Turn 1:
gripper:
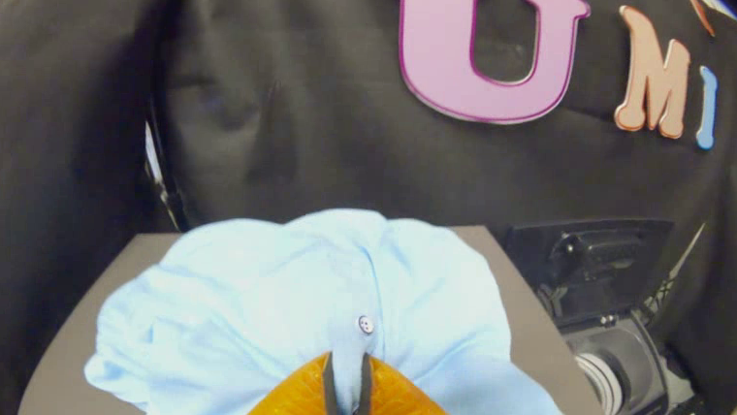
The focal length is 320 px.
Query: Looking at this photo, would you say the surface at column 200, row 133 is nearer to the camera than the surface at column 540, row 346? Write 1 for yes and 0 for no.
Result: 0
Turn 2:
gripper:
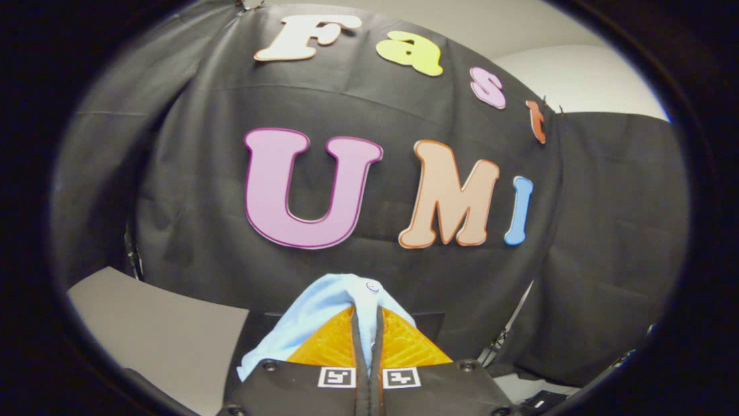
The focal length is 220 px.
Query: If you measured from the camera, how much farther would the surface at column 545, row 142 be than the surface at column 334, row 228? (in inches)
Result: The depth offset of the surface at column 545, row 142 relative to the surface at column 334, row 228 is 8.1 in.
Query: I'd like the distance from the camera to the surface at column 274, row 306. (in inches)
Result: From the lens, the surface at column 274, row 306 is about 18.2 in away.
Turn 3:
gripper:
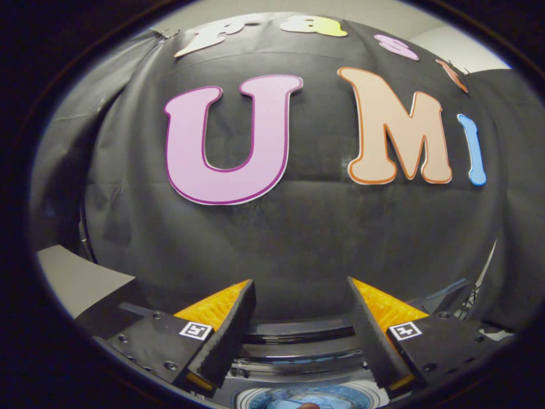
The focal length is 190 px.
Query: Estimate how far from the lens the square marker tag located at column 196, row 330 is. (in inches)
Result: From the lens, the square marker tag located at column 196, row 330 is about 2.4 in away.
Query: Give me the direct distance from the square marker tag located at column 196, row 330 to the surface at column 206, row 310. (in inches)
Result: As the crow flies, the square marker tag located at column 196, row 330 to the surface at column 206, row 310 is 1.1 in.
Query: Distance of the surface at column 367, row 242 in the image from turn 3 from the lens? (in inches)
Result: The distance from the camera to the surface at column 367, row 242 in the image from turn 3 is 12.7 in.
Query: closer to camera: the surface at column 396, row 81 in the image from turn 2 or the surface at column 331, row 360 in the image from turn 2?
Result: The surface at column 396, row 81 in the image from turn 2 and the surface at column 331, row 360 in the image from turn 2 differ in depth, and the closer of them is the surface at column 331, row 360 in the image from turn 2.
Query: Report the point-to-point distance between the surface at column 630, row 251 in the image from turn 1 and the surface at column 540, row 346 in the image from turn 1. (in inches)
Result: The estimated distance from the surface at column 540, row 346 in the image from turn 1 to the surface at column 630, row 251 in the image from turn 1 is 11.6 in.
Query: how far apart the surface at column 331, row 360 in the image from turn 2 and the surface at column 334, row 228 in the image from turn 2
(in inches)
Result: The 3D distance between the surface at column 331, row 360 in the image from turn 2 and the surface at column 334, row 228 in the image from turn 2 comes to 16.3 in.
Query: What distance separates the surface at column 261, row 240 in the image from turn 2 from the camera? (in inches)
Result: The surface at column 261, row 240 in the image from turn 2 has a depth from the camera of 17.5 in.
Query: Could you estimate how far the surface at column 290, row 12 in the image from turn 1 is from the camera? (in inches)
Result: The surface at column 290, row 12 in the image from turn 1 sits 12.8 in from the camera.
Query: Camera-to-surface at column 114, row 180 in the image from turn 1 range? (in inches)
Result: The estimated depth of the surface at column 114, row 180 in the image from turn 1 from the camera is 9.3 in.
